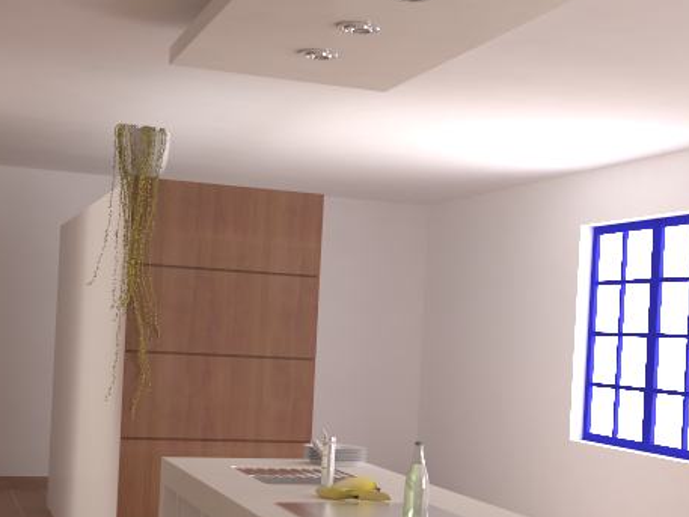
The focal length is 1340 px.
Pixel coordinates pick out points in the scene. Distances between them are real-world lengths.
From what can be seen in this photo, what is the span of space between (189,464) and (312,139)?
345cm

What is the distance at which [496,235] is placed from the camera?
33.5 ft

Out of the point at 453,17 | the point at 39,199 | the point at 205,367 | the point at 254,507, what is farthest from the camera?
the point at 39,199

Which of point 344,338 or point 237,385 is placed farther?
point 344,338

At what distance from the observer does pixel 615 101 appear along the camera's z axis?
6312mm

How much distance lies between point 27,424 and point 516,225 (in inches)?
162

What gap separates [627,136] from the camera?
23.9 feet

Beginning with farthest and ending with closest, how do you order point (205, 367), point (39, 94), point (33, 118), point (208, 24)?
point (33, 118) > point (39, 94) > point (205, 367) > point (208, 24)

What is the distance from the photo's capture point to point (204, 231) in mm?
6376

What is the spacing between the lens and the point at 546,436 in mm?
9102

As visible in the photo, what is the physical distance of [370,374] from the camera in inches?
453

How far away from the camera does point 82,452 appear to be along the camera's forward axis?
25.3 ft

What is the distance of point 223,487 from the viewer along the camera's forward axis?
443cm

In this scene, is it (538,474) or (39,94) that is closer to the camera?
(39,94)

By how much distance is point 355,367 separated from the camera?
37.7ft

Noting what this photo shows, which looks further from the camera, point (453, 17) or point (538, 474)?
point (538, 474)

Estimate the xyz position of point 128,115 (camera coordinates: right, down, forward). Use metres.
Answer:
(-1.20, -0.80, 7.77)

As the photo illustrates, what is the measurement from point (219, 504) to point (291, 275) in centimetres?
233

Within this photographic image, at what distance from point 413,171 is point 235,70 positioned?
13.2 feet

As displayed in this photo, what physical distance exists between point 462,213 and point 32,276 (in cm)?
342

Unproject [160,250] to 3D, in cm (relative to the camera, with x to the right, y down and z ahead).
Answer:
(-84, -3, 632)

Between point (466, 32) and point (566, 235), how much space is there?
4.68 metres

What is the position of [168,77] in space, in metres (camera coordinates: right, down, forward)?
(-0.82, -0.85, 6.54)
